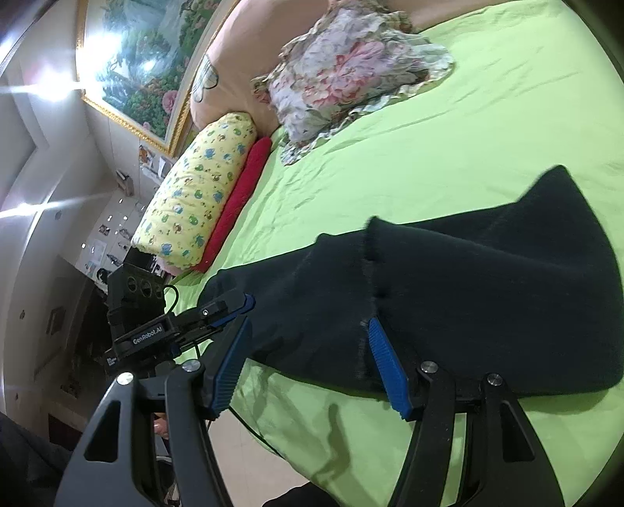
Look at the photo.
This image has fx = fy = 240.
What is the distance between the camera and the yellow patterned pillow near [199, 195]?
603 mm

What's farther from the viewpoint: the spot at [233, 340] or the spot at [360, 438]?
The spot at [360, 438]

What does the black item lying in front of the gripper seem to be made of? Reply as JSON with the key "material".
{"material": "fabric"}

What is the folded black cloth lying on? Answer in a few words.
a light green sheet

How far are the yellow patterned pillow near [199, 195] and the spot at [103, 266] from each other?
2855 mm

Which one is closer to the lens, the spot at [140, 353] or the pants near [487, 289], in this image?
The pants near [487, 289]

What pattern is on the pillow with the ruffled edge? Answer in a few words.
a floral pattern

